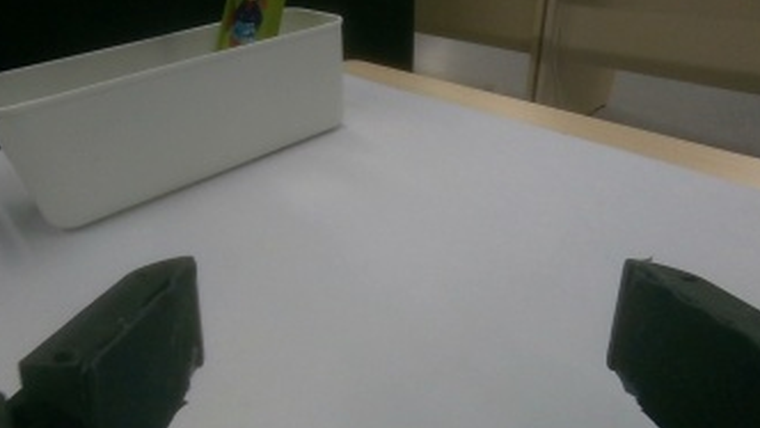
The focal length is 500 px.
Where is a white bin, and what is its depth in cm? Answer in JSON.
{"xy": [124, 120], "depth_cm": 33.9}
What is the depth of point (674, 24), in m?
1.375
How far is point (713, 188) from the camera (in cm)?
34.3
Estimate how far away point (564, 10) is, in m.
1.553
